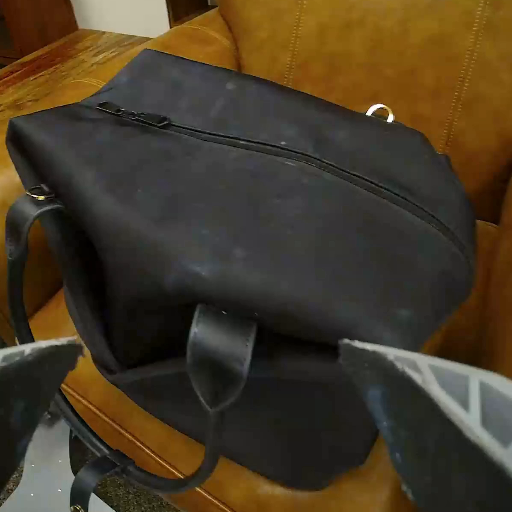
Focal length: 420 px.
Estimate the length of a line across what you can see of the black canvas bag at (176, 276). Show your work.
Real size ≈ 36.0 cm
Edge pixels: (8, 298), (474, 238)
Size in pixels = √((474 − 8)² + (298 − 238)²) = 470 px
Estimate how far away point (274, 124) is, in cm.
32.9
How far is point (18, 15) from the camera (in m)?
2.258
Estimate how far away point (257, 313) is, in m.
0.227
